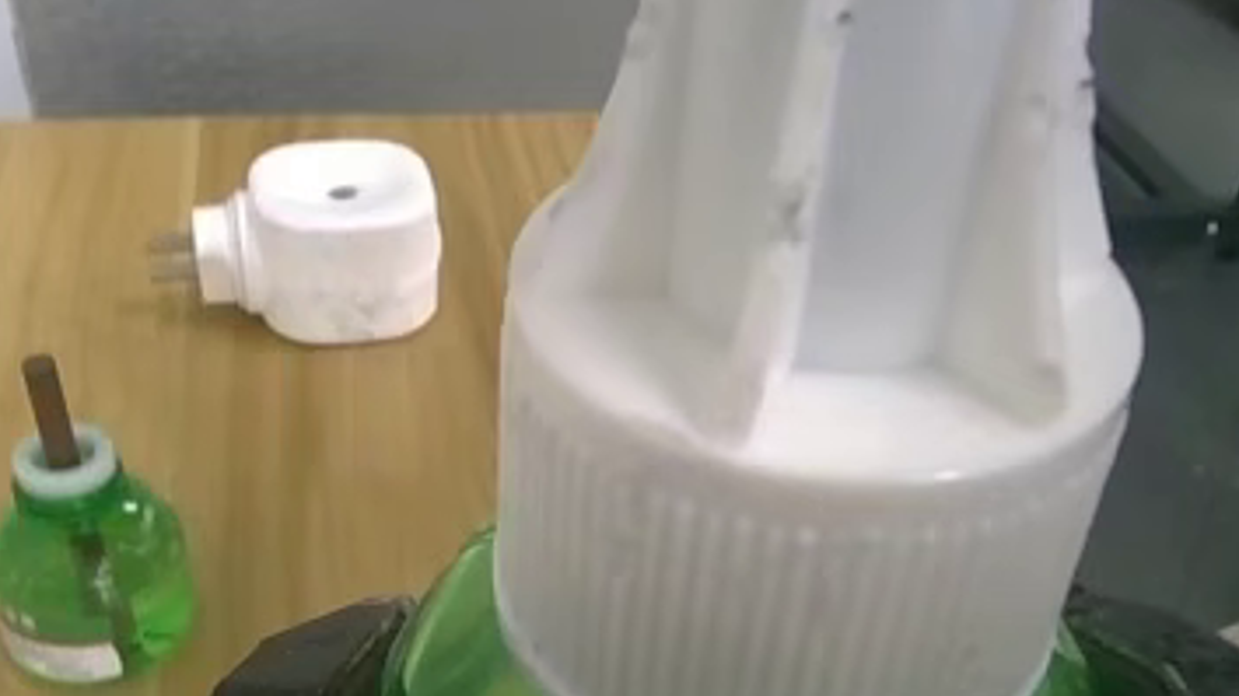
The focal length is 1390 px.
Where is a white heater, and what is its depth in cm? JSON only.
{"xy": [323, 246], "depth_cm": 37.9}
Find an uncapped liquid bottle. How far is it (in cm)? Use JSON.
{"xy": [85, 575], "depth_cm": 28.0}
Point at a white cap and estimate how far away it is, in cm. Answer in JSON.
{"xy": [831, 274], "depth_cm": 5.7}
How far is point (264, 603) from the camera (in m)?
0.324
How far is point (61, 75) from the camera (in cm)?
63.2
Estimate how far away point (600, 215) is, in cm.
6.2
